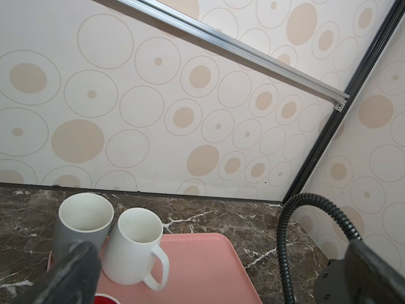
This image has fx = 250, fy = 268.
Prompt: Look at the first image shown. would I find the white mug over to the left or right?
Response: Left

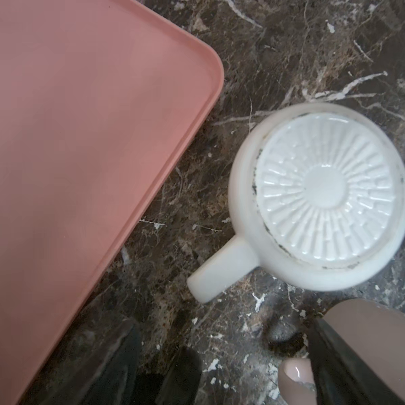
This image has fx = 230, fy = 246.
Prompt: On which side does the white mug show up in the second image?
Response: Right

